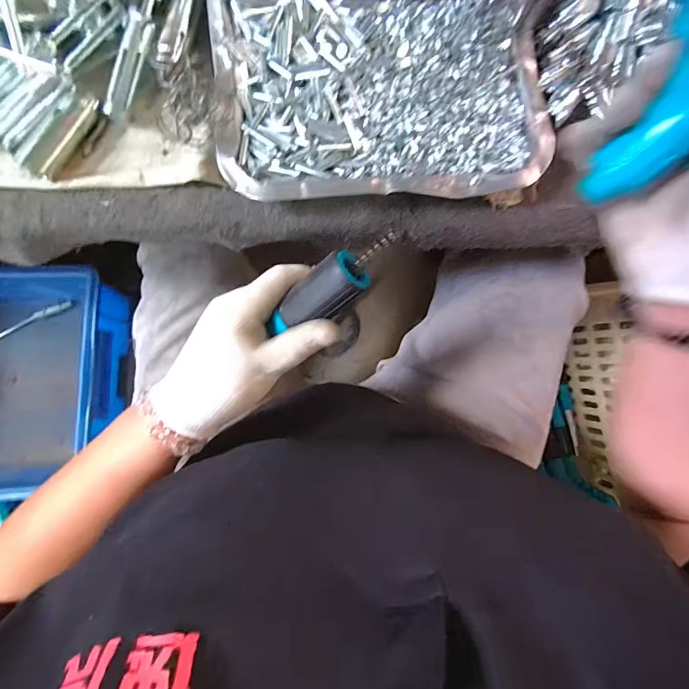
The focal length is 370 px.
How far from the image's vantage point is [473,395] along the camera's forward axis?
428mm

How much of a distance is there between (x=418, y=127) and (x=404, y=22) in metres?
0.09

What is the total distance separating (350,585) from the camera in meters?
0.18

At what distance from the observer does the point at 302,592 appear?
6.97 inches

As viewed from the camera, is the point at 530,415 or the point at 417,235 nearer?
the point at 417,235

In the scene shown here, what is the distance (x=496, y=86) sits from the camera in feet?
0.93

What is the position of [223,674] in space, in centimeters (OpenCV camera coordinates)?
(-4.6, 12.4, 15.0)

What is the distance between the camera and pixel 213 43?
0.841 ft

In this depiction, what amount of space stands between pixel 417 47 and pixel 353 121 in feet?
0.29

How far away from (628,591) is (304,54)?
1.287ft

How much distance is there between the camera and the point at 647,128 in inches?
7.08

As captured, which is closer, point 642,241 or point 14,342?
point 642,241

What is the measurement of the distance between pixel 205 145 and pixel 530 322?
1.206 feet

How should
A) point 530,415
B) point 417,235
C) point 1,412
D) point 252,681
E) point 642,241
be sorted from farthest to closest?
1. point 1,412
2. point 530,415
3. point 417,235
4. point 642,241
5. point 252,681

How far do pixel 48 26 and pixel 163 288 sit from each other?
0.23 m

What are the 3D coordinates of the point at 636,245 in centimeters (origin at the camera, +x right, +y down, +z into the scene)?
(16.7, -5.8, 20.9)

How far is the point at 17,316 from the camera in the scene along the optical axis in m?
0.55

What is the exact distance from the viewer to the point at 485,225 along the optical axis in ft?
0.98

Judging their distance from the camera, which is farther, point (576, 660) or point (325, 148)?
point (325, 148)

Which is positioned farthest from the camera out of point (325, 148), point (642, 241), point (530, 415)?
point (530, 415)

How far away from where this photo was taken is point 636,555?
0.21 metres

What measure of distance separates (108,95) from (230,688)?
359mm

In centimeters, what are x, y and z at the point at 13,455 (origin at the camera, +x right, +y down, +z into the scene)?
(-45.6, 14.9, 51.3)
